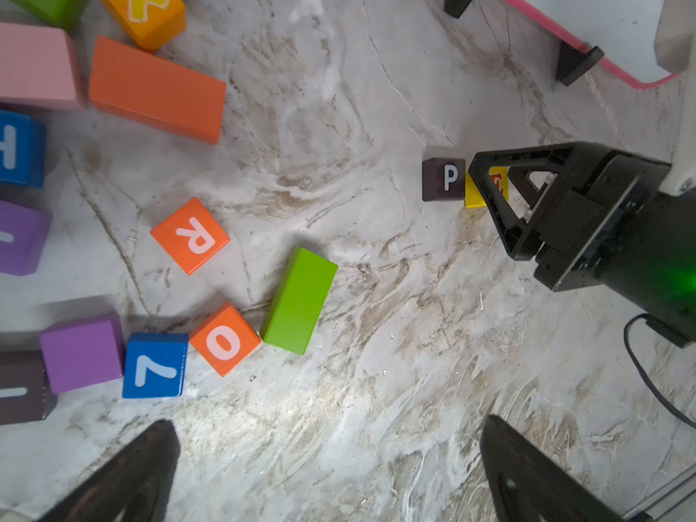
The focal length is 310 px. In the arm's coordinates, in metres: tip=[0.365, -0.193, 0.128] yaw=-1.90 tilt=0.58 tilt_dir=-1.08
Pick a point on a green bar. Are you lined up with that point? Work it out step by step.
Green bar: at (300, 300)
Going straight down, the gripper lands at: (262, 337)
Error right in the picture ≈ 0.024 m
Error up in the picture ≈ 0.020 m
Picture right, in the arm's axes = (cos(yaw), sin(yaw)) = (cos(-1.90), sin(-1.90)) = (-0.323, -0.946)
Picture up, in the arm's axes = (-sin(yaw), cos(yaw)) = (0.946, -0.323)
Move = error right × picture right + error up × picture up = 0.024 × (-0.323, -0.946) + 0.020 × (0.946, -0.323) = (0.011, -0.029) m
Goal = tip + move = (0.365, -0.193) + (0.011, -0.029) = (0.376, -0.222) m
Length of the move = √(0.011² + (-0.029)²) = 0.031 m
Lined up (within 0.02 m)? 0.031 ≥ 0.02, so no
